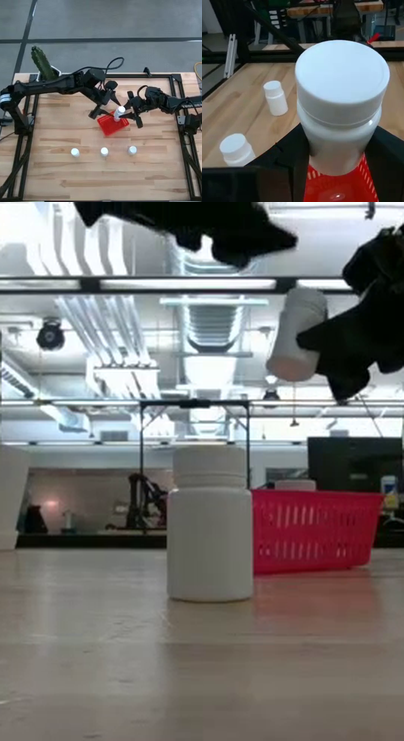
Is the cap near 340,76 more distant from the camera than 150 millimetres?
no
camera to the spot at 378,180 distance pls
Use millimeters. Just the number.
80
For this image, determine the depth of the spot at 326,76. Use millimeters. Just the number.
64
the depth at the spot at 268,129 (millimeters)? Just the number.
384
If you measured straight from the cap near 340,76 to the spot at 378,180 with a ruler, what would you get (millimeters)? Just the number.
53
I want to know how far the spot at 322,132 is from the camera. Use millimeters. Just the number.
71
